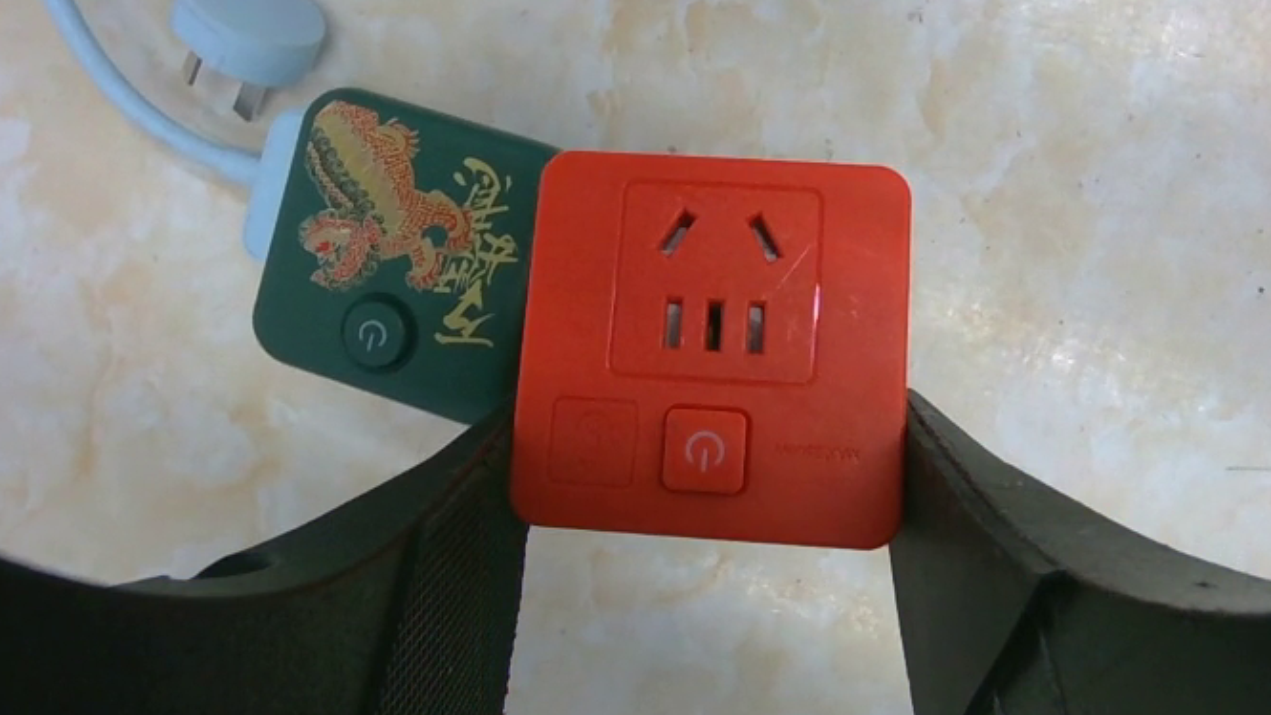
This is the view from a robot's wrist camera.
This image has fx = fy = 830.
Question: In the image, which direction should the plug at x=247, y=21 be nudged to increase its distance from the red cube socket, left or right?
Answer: left

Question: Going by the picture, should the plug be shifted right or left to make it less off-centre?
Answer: right

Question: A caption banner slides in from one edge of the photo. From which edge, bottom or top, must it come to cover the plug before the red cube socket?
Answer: top

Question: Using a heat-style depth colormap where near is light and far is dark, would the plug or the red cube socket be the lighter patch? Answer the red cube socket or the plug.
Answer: the red cube socket

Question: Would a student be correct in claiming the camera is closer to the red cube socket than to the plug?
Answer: yes

